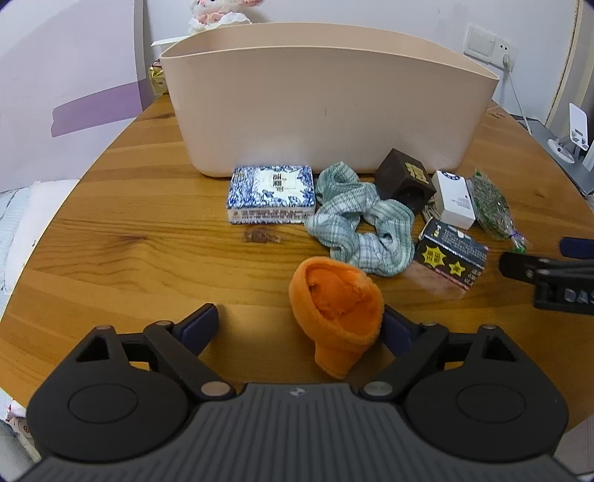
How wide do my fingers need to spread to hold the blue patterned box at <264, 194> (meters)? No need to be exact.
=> About 0.06 m.
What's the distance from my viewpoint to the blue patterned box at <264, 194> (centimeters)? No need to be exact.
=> About 20 cm.
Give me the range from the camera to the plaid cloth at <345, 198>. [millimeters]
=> About 173 mm.
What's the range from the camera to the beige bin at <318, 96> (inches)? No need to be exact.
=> About 7 in.
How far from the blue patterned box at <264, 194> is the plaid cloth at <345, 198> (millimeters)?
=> About 58 mm.
